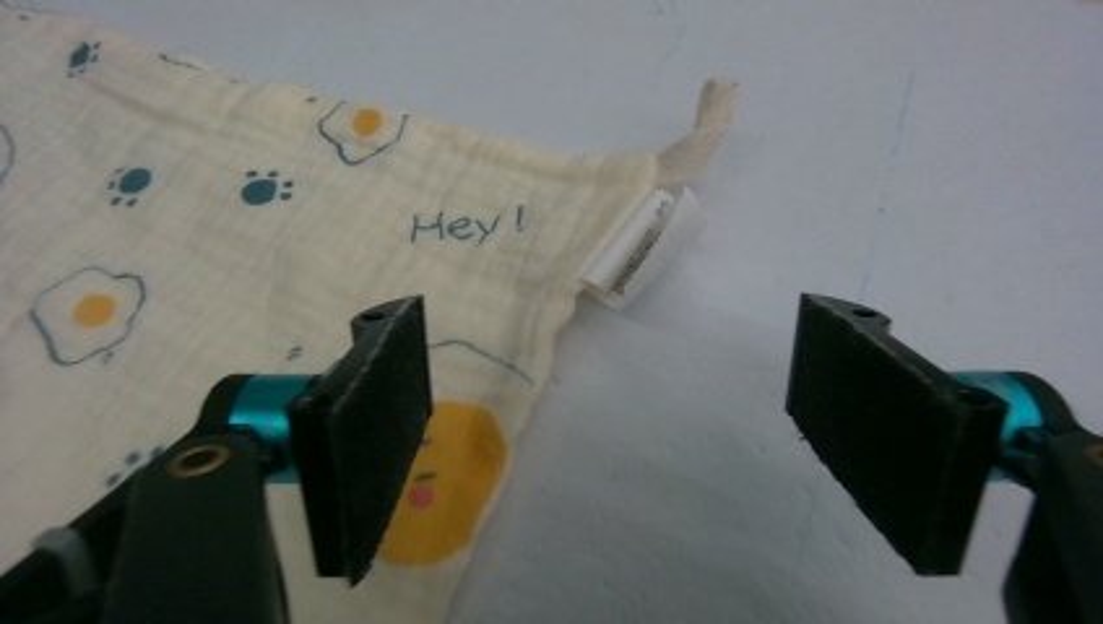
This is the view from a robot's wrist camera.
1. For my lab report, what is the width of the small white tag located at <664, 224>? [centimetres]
1.4 cm
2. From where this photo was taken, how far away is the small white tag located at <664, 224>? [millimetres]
143 mm
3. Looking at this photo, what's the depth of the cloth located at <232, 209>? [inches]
6.6 in
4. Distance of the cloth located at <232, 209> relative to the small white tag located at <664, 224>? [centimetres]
12.6 cm
